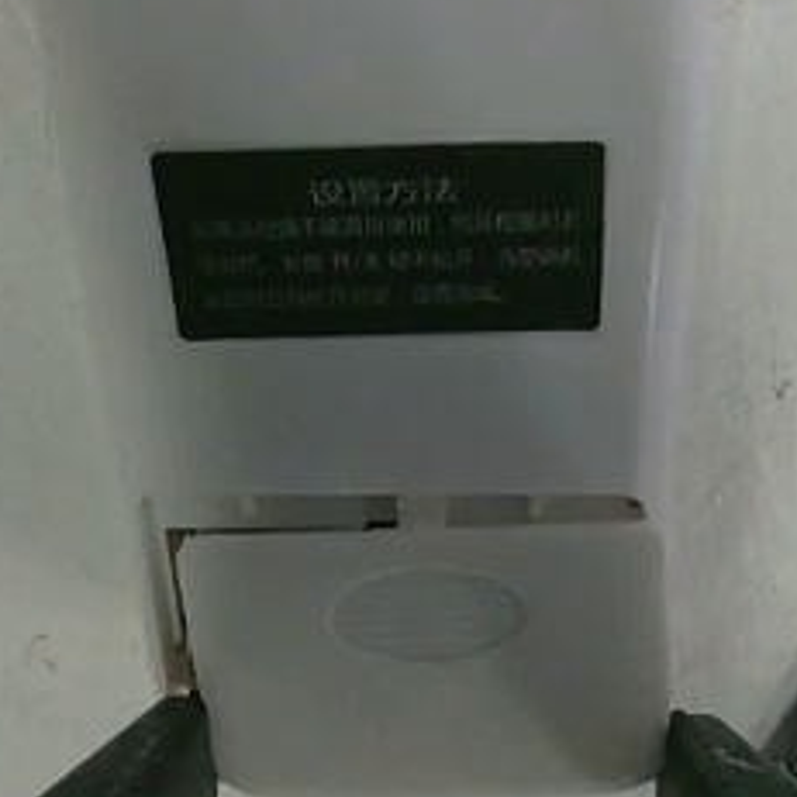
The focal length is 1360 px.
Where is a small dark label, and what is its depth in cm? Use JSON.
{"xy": [439, 239], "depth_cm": 11.1}
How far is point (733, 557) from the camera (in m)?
0.15
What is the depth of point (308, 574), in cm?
13.1
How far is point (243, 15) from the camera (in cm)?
10.2
